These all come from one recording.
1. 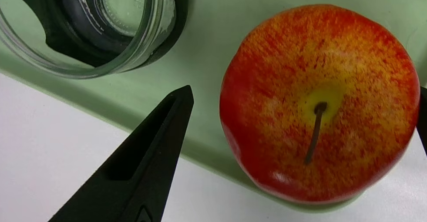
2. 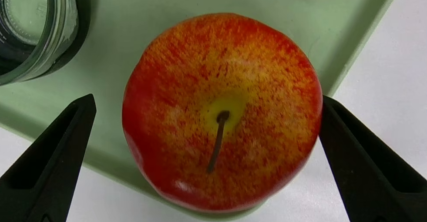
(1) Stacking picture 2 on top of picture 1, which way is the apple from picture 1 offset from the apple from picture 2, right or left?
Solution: right
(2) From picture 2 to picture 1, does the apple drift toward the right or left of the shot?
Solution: right
